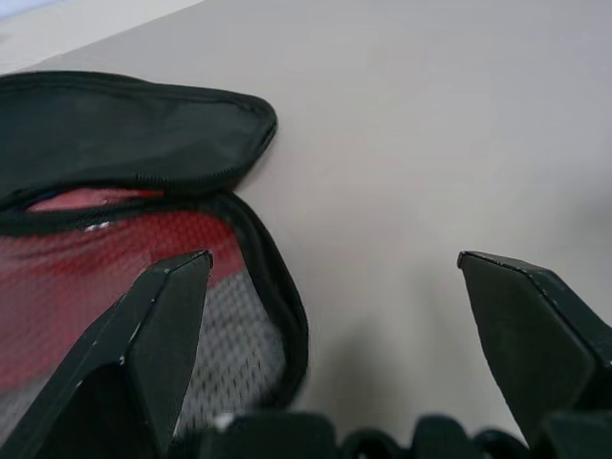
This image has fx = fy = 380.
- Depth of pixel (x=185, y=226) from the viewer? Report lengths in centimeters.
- ~18.6 cm
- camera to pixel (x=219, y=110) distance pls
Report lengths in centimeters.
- ~25.1 cm
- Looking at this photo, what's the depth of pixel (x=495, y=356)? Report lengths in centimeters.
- ~8.4 cm
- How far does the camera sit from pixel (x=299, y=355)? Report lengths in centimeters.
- ~13.8 cm
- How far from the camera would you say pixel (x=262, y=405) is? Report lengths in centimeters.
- ~12.3 cm
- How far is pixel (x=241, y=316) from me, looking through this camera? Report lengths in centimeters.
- ~15.0 cm
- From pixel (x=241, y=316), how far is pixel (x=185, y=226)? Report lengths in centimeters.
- ~6.2 cm
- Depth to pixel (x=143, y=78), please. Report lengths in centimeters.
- ~31.4 cm
